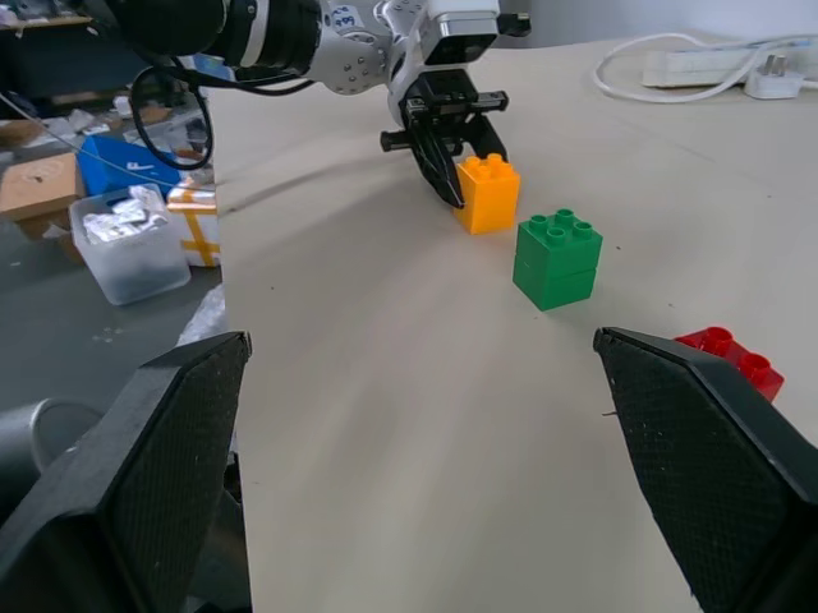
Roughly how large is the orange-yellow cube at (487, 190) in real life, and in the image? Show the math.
Physical size ≈ 5.1 cm
Edge pixels: (484, 232), (491, 155)
Apparent size = √((491 - 484)² + (232 - 155)²) = 77 px
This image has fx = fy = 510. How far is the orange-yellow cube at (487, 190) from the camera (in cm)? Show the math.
Depth = focal length × physical size / apparent size = 510 × 5.1 / 77 = 33.8 cm
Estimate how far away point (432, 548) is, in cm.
17.6
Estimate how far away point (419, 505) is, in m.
0.19
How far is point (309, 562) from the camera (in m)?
0.18
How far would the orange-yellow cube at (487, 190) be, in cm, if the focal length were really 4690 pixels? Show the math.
Depth = focal length × physical size / apparent size = 4690 × 5.1 / 77 = 310.6 cm
